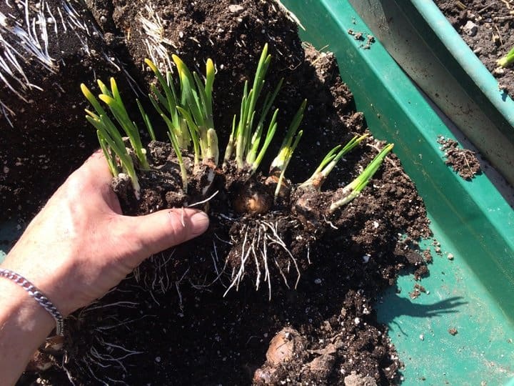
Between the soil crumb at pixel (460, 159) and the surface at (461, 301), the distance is 4.6 in.
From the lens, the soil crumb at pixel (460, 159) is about 20.1 in away.
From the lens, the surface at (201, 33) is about 18.2 in away.
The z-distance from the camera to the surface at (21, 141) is 19.0 in.
